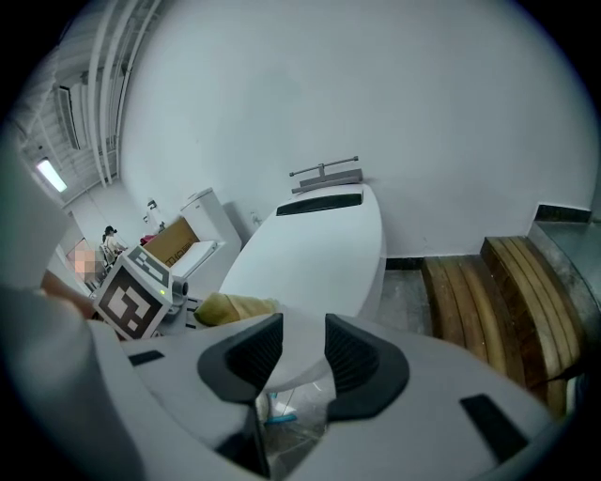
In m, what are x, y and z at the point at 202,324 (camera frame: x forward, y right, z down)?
(0.138, -0.122, 0.101)

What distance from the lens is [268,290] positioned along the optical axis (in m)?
0.281

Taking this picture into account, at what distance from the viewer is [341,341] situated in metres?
0.081

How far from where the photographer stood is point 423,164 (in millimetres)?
414

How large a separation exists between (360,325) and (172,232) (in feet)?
4.385

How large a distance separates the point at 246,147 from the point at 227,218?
464 mm

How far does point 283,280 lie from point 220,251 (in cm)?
72.2

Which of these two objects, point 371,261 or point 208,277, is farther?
point 208,277

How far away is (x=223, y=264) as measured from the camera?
2.761ft

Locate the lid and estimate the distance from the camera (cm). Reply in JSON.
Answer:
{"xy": [309, 245], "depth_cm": 33.7}

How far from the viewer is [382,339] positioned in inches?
2.38

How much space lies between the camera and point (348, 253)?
0.276 metres

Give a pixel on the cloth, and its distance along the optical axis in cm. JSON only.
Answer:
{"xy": [235, 305], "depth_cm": 17.0}

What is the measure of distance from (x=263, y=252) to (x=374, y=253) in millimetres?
282

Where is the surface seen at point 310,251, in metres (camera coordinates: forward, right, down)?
(0.321, 0.020, 0.021)

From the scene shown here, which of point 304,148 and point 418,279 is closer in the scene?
point 304,148

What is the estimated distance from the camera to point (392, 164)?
0.469 m

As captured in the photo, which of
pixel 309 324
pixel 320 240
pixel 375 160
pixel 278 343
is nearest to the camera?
pixel 278 343

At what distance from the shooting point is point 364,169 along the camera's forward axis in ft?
1.722
